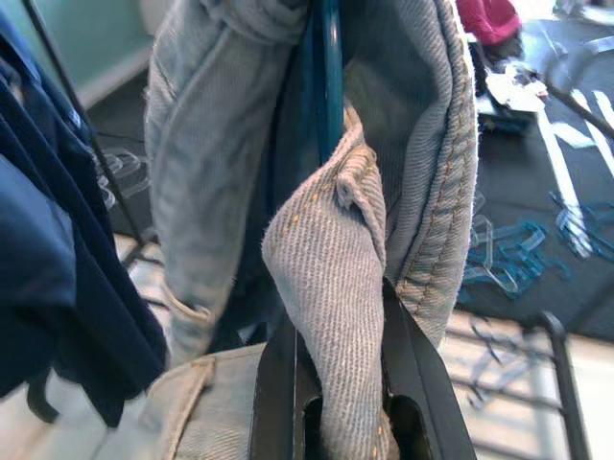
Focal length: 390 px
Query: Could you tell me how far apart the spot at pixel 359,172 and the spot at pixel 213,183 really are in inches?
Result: roughly 3.2 inches
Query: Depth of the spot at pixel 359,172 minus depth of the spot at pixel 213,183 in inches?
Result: roughly -2.7 inches
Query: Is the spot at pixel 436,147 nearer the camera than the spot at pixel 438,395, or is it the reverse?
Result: the spot at pixel 438,395
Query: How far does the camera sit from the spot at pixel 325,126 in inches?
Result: roughly 3.6 inches
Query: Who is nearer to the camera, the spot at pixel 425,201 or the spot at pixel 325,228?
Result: the spot at pixel 325,228
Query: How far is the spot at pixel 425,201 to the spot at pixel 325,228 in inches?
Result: roughly 1.4 inches
